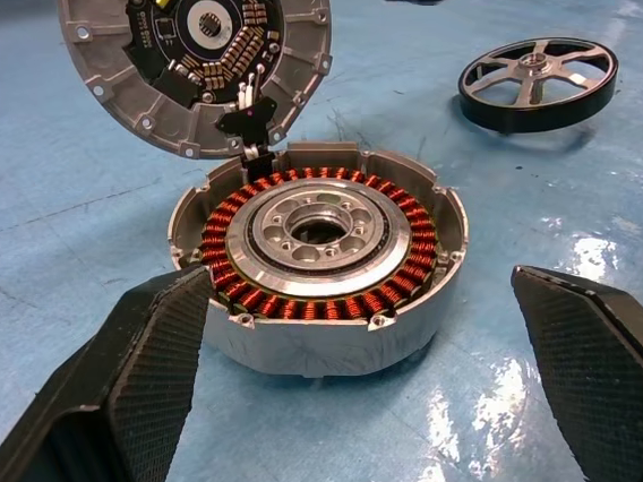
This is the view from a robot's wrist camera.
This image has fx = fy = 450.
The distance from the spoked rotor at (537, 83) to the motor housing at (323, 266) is 20.6 cm.
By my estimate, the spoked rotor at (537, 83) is 26.3 cm from the camera.
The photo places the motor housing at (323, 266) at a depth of 13.7 cm.
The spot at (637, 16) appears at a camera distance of 46.5 cm.
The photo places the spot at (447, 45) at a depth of 38.4 cm.
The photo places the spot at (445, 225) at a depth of 15.8 cm.
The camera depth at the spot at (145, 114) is 15.5 cm.
